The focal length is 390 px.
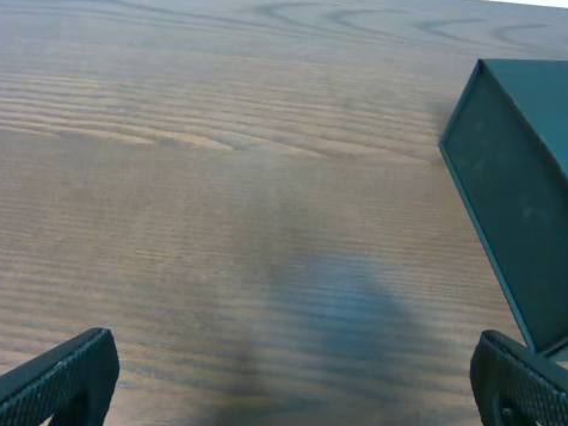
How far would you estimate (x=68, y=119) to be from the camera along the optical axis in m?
0.319

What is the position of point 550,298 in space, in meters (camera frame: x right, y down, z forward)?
(0.143, 0.046, 0.203)

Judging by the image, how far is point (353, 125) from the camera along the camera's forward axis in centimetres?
33.9

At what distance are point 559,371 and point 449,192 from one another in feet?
0.792

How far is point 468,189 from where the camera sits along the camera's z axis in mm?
283

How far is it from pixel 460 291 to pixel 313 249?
0.096 m

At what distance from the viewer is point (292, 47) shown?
1.368 feet

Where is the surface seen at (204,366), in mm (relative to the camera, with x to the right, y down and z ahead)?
(-42, 81, 204)

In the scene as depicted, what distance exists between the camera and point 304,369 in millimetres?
206

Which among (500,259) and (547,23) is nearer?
(500,259)

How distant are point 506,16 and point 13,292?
0.620 m

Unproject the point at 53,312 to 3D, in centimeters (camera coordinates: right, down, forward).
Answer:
(-12.9, 5.6, 21.8)

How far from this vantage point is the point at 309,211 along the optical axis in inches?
10.80

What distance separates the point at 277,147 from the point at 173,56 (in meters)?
0.166

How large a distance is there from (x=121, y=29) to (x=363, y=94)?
0.886 feet

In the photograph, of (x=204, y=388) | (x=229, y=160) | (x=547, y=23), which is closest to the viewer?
(x=204, y=388)

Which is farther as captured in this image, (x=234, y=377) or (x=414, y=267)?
(x=414, y=267)

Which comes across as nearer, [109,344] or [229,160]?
[109,344]

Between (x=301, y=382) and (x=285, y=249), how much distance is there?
0.083 m

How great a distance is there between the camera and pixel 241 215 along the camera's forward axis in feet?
0.883

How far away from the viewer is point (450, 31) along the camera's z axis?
1.532 ft

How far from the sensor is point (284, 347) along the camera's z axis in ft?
0.700

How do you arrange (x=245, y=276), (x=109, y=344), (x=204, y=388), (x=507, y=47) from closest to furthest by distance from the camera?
(x=109, y=344)
(x=204, y=388)
(x=245, y=276)
(x=507, y=47)
